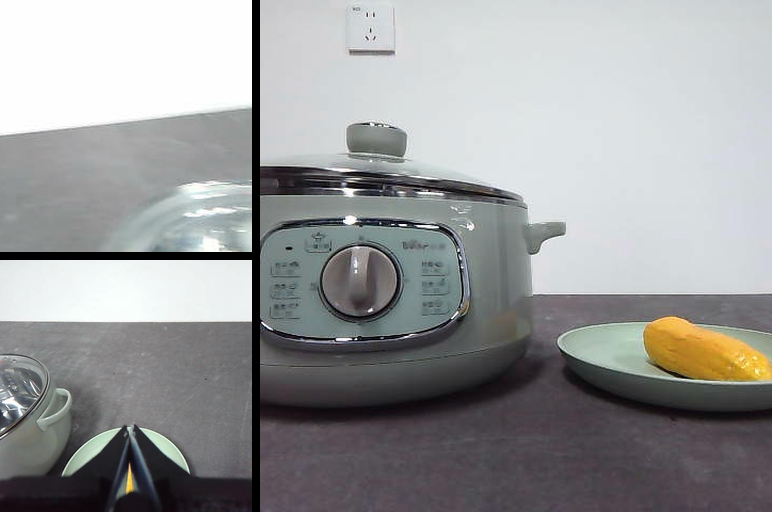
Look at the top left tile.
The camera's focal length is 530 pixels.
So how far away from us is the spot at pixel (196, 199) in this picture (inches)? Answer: 16 in
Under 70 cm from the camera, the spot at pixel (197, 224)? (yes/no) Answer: yes
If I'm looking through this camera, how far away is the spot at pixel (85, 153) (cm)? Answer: 76 cm
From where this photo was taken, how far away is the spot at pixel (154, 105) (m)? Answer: 0.89 m
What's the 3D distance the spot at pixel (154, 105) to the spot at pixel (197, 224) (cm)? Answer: 50 cm
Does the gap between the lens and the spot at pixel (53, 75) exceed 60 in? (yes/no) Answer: no
